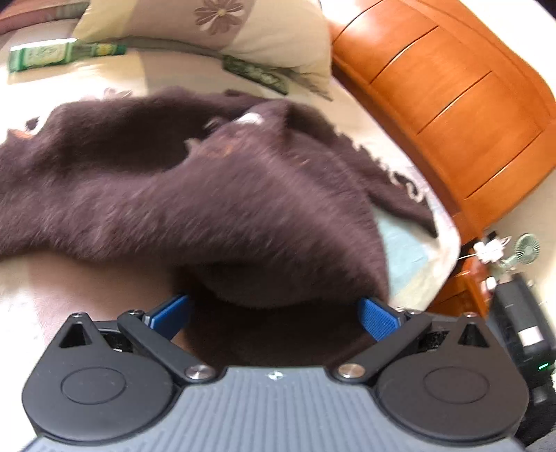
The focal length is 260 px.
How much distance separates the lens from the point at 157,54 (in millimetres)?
354

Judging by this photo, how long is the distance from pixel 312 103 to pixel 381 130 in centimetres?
28.3

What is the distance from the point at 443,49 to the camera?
52.2cm

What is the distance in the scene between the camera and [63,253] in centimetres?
14.1

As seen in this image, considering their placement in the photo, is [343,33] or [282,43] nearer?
[282,43]

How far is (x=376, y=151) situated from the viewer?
562mm

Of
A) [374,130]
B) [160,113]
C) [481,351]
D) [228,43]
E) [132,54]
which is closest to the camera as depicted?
[481,351]

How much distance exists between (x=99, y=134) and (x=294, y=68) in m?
0.533

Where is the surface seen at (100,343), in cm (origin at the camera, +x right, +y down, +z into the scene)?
(-5.8, 3.6, 6.6)

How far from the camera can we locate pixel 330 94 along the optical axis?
64.2 centimetres

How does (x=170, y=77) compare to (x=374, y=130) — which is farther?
(x=374, y=130)

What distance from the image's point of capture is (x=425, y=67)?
585 mm

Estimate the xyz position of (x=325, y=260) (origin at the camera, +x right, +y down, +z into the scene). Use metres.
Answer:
(0.024, 0.013, 0.127)

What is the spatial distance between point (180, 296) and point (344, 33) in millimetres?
1016

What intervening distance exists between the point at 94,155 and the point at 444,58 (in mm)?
898

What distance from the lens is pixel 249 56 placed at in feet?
1.568

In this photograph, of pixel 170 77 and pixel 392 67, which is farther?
pixel 392 67

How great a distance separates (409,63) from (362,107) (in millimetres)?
235

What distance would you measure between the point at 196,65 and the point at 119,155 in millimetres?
316

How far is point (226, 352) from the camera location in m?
0.158

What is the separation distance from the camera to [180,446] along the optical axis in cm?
3.4

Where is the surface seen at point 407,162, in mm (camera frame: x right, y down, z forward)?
(365, -199, 641)

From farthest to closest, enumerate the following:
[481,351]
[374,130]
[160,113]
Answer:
[374,130], [160,113], [481,351]
